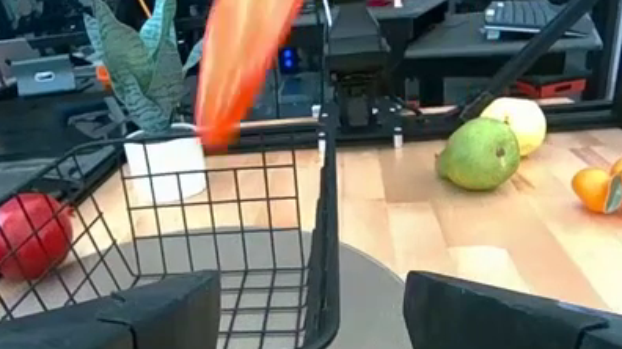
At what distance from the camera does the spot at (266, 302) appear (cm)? approximately 41.6cm
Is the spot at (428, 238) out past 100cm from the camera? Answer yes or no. no
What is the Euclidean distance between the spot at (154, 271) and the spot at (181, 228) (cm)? approximately 9.8cm
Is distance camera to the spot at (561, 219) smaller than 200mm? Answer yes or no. no
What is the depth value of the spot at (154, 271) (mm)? approximately 475mm
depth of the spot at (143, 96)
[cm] approximately 60.0cm
